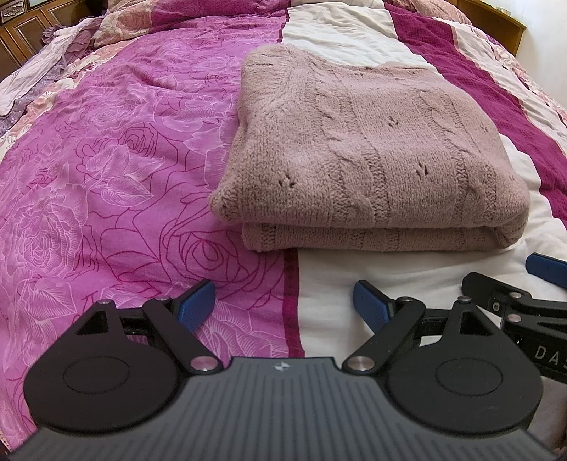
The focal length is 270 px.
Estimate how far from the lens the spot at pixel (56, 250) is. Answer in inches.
Approx. 6.1 in.
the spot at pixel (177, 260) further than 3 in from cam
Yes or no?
Yes.
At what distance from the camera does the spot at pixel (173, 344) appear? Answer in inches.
Approx. 2.6 in.
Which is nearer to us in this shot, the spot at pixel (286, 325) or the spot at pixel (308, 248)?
The spot at pixel (286, 325).
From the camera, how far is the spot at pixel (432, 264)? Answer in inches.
Approx. 6.1 in.
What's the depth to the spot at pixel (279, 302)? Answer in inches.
Approx. 6.0 in.
